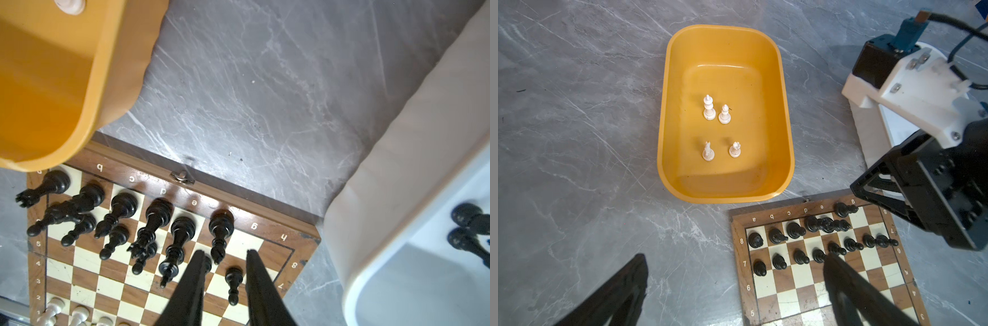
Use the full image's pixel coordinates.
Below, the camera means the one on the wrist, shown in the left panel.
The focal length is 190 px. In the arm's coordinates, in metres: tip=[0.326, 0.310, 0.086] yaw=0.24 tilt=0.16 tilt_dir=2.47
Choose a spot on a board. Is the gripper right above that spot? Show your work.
Board: pixel (123, 284)
Where the gripper would land: (231, 186)
Error right in the picture ~ -0.103 m
Error up in the picture ~ -0.097 m
Picture right, in the arm's axes = (cos(yaw), sin(yaw)) = (cos(0.24), sin(0.24)) = (0.971, 0.238)
Picture up, in the arm's axes = (-sin(yaw), cos(yaw)) = (-0.238, 0.971)
Move = error right * picture right + error up * picture up = -0.103 * (0.971, 0.238) + (-0.097) * (-0.238, 0.971) = (-0.077, -0.119) m
Goal = tip + move = (0.326, 0.310) + (-0.077, -0.119) = (0.249, 0.191) m
Length of the move = sqrt((-0.077)**2 + (-0.119)**2) = 0.142 m
Lined up (within 0.02 m)? 0.142 >= 0.02, so no
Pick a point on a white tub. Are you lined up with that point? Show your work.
White tub: pixel (401, 163)
Where the gripper would land: (231, 186)
Error right in the picture ~ 0.096 m
Error up in the picture ~ 0.037 m
Picture right, in the arm's axes = (cos(yaw), sin(yaw)) = (cos(0.24), sin(0.24)) = (0.971, 0.238)
Picture up, in the arm's axes = (-sin(yaw), cos(yaw)) = (-0.238, 0.971)
Move = error right * picture right + error up * picture up = 0.096 * (0.971, 0.238) + 0.037 * (-0.238, 0.971) = (0.084, 0.059) m
Goal = tip + move = (0.326, 0.310) + (0.084, 0.059) = (0.410, 0.369) m
Length of the move = sqrt(0.084**2 + 0.059**2) = 0.103 m
Lined up (within 0.02 m)? 0.103 >= 0.02, so no
